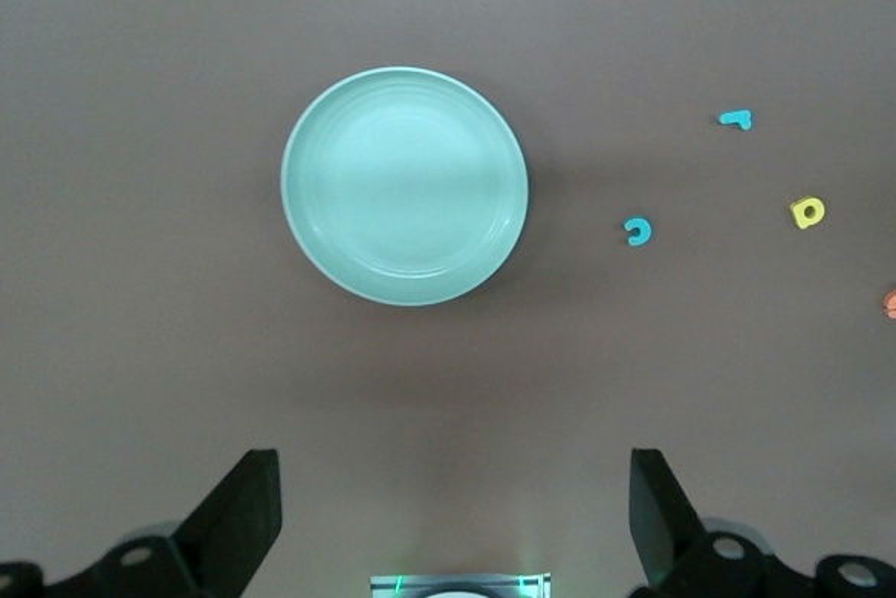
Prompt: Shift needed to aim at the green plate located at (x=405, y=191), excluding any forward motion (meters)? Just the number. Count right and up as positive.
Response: (-0.064, +0.071)

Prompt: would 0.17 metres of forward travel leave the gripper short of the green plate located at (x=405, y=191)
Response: Yes

